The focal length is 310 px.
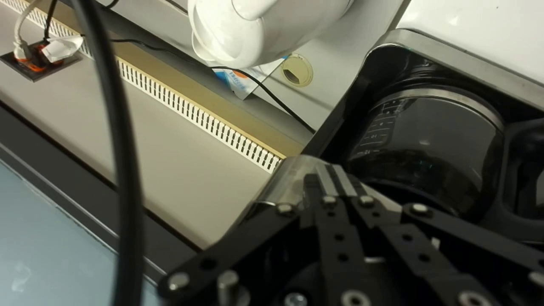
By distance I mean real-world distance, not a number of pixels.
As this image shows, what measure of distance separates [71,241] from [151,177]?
0.560ft

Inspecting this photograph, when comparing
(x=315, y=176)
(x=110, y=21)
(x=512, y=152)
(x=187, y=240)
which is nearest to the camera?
(x=315, y=176)

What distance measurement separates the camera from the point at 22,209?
561 millimetres

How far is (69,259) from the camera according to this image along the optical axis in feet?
1.76

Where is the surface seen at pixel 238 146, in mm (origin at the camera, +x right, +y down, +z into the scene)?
(-70, -14, 624)

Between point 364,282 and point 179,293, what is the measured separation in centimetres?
4.6

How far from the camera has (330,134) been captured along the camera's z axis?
300 mm

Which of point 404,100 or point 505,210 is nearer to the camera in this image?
point 505,210

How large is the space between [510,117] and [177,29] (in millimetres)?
707

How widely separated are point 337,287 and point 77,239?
2.002 ft

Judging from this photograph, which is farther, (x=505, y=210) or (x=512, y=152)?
(x=512, y=152)

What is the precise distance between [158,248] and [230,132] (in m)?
0.24

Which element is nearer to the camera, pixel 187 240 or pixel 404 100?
pixel 404 100

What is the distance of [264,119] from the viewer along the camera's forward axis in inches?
26.88

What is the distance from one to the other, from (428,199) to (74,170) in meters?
0.57

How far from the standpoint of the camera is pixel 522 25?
0.33 m

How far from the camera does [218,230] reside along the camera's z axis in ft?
1.78

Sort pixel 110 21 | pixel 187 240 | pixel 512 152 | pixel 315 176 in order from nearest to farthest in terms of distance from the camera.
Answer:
pixel 315 176 → pixel 512 152 → pixel 187 240 → pixel 110 21

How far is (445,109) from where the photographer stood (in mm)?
312

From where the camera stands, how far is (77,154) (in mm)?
593

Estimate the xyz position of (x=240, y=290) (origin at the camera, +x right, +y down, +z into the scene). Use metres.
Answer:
(-0.009, 0.039, 0.090)

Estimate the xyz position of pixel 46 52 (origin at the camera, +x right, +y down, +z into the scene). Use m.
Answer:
(-0.491, -0.220, 0.676)

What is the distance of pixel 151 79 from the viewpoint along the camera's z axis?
0.63m
